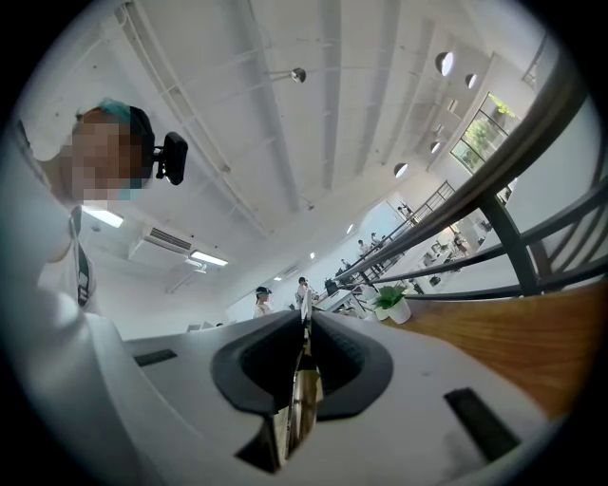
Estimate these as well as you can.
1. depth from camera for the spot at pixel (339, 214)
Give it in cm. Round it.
approximately 470 cm
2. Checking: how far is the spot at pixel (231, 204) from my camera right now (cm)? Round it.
approximately 309 cm
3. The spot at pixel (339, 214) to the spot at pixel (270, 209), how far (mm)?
approximately 2266 mm
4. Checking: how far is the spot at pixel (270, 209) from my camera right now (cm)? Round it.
approximately 408 cm
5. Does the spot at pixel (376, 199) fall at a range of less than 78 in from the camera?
no
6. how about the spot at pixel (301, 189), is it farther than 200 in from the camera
no
